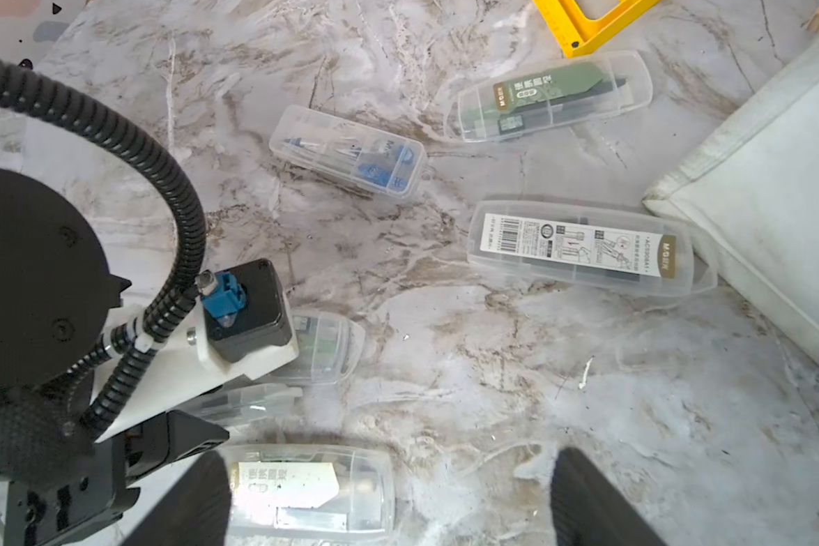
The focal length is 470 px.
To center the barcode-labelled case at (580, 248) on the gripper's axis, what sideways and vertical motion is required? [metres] 0.112 metres right and 0.059 metres down.
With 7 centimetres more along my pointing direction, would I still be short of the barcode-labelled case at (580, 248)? Yep.
